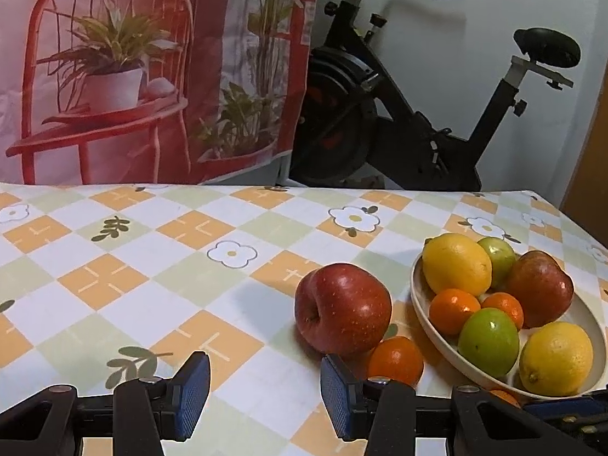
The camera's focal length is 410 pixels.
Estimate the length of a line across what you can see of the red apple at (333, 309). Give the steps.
True size ≈ 6.3 cm
Opposite edges: (294, 309), (391, 309)
Size in the image = 391 − 294 = 97 px
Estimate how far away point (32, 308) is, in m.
0.274
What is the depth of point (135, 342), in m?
0.263
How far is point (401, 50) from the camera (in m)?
1.346
